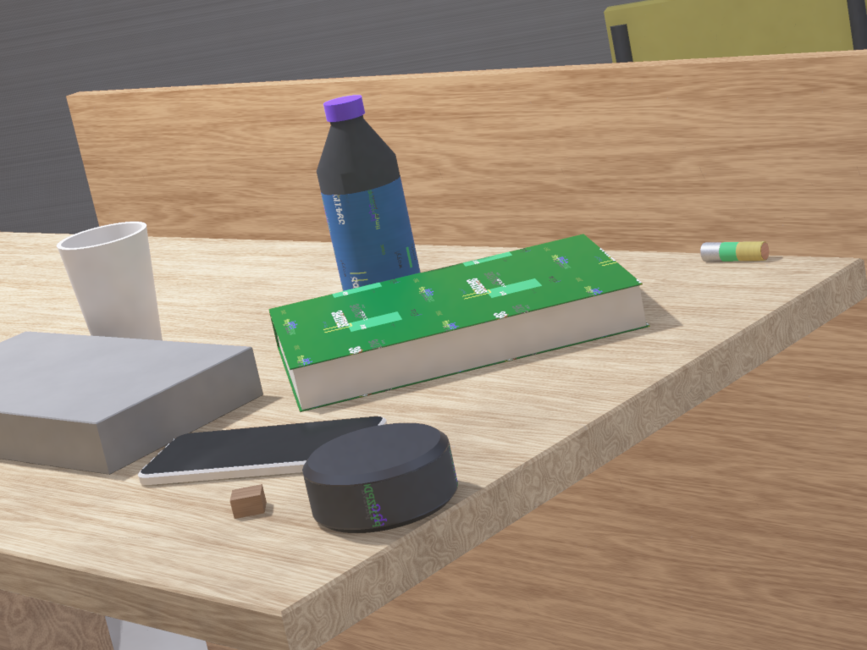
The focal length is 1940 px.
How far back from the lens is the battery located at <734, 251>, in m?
1.44
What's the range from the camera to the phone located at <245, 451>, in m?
1.23
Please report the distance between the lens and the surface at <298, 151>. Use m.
2.08
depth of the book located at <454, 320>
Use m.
1.33
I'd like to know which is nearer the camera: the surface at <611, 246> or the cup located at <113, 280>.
cup located at <113, 280>
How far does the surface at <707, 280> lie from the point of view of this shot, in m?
1.41
